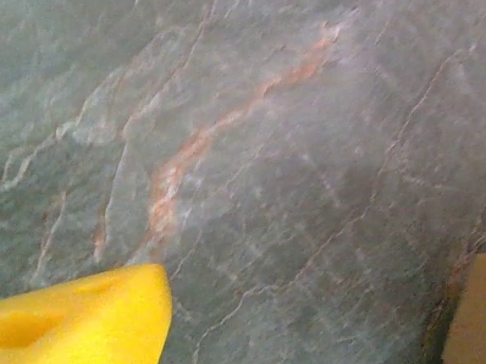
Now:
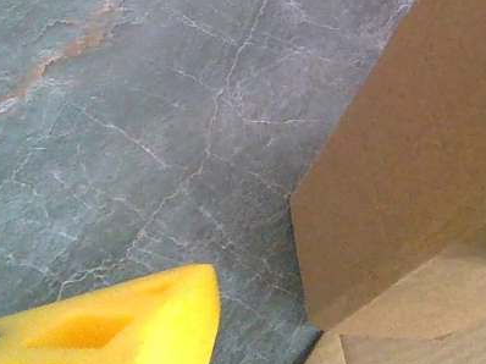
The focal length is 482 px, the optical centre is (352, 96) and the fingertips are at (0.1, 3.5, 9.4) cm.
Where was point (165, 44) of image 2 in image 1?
[360, 88]
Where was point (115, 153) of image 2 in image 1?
[304, 184]
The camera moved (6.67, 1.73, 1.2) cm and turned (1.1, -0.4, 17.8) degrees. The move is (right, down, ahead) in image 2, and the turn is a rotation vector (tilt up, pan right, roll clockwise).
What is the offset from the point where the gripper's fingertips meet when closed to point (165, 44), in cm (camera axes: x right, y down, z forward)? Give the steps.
Match in image 1: (360, 88)
Lens distortion: small
With the camera's turn undone = (360, 88) rotated by (-1.1, 0.4, -17.8) degrees = (362, 95)
Shift in x = 362 - 165 = 197 px
Pixels from centre = 362 - 352 = 10 px
Depth = (focal length * move right - pixels from centre * move ahead) / shift = (482 * 6.67 - 10 * 1.2) / 197 = (3214.94 - 12) / 197 = 3202.94 / 197 = 16.3 cm
Right of the camera = (x - centre x) * depth / focal length = (165 - 352) * 16.3 / 482 = -6.3 cm
Down from the camera = (y - centre y) * depth / focal length = (44 - 96) * 16.3 / 482 = -1.8 cm
Offset = (right, down, depth) - fingertips = (-6.3, -1.8, 16.3) - (0.1, 3.5, 9.4) = (-6.4, -5.3, 6.9) cm
Would the fingertips close on that exact spot? no
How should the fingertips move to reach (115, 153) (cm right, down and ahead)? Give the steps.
Match in image 1: (304, 184)
Lens distortion: small
With the camera's turn undone = (304, 184) rotated by (-1.1, 0.4, -17.8) degrees = (338, 203)
Shift in x = 338 - 115 = 223 px
Pixels from centre = 338 - 352 = -14 px
Depth = (focal length * move right - pixels from centre * move ahead) / shift = (482 * 6.67 - (-14) * 1.2) / 223 = (3214.94 - (-16.8)) / 223 = 3231.74 / 223 = 14.5 cm
Right of the camera = (x - centre x) * depth / focal length = (115 - 352) * 14.5 / 482 = -7.1 cm
Down from the camera = (y - centre y) * depth / focal length = (153 - 96) * 14.5 / 482 = 1.7 cm
Offset = (right, down, depth) - fingertips = (-7.1, 1.7, 14.5) - (0.1, 3.5, 9.4) = (-7.2, -1.8, 5.1) cm
Would the fingertips close on that exact spot? no
